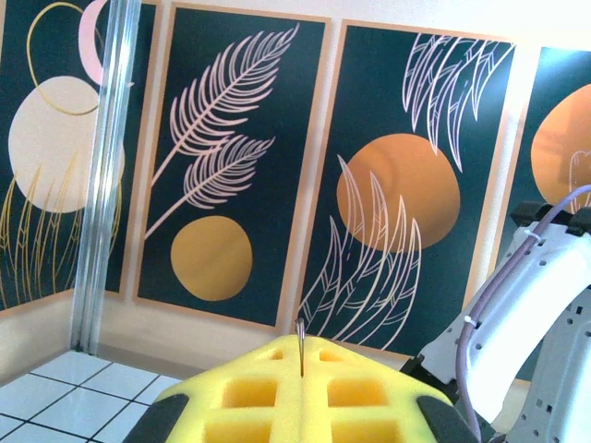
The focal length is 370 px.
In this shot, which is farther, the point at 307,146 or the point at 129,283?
the point at 129,283

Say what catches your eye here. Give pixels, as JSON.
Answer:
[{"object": "keyring", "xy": [300, 344]}]

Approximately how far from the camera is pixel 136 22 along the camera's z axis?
0.743 metres

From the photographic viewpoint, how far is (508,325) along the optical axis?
0.300 m

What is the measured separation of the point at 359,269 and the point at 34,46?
673 mm

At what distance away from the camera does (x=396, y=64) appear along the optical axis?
685 millimetres

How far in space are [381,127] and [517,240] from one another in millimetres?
403

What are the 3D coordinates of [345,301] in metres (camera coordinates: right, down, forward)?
(0.104, 0.155, 0.728)

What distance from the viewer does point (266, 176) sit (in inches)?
28.94

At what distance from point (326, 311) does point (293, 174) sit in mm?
282

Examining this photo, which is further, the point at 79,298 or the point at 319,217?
the point at 79,298

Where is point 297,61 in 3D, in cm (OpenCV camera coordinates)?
(0.8, -31.6, 71.0)

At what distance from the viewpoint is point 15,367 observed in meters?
0.646

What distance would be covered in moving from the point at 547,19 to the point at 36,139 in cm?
91.4

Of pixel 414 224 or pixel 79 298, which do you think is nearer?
pixel 414 224

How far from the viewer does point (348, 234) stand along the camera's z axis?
0.721m

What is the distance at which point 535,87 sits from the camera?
25.86 inches

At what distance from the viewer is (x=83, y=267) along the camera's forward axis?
0.768m
